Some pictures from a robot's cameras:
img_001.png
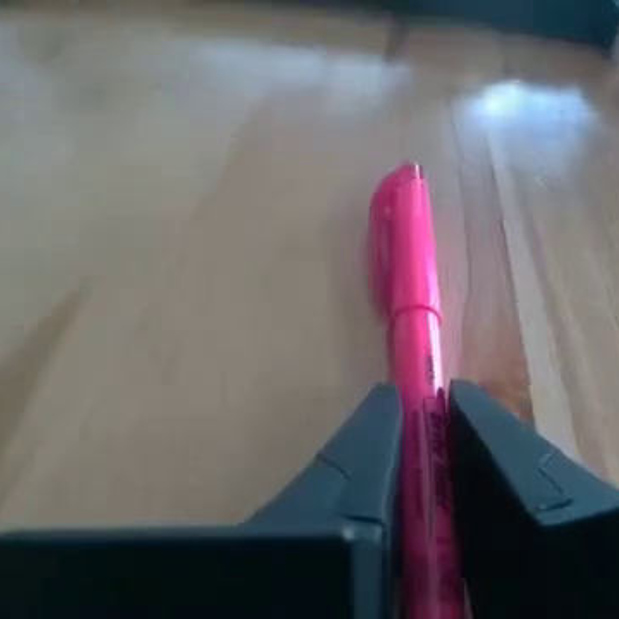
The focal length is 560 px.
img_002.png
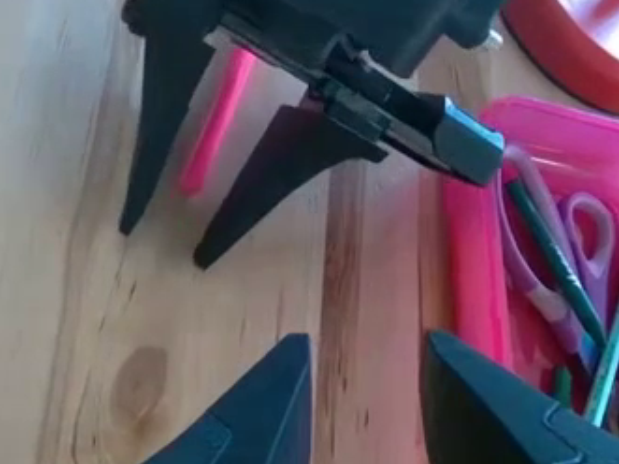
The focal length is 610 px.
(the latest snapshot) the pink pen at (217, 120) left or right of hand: left
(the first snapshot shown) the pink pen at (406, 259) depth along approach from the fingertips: 0.01 metres
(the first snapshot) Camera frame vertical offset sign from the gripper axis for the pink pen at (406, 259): up
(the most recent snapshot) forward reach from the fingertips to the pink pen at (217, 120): 0.15 metres
